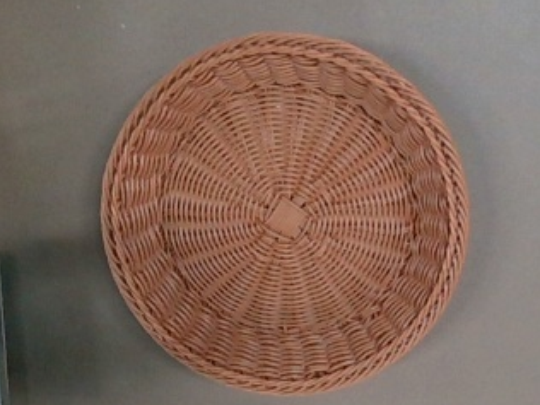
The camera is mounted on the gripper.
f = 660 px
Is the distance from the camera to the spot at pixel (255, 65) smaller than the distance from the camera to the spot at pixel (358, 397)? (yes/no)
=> Yes
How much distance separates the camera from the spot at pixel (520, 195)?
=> Around 22.2 in
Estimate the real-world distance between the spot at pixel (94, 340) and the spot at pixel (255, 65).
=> Around 11.7 in
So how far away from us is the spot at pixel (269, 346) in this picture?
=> Around 22.9 in
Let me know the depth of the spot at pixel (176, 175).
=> Around 22.6 in
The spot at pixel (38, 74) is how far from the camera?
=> Around 23.1 in
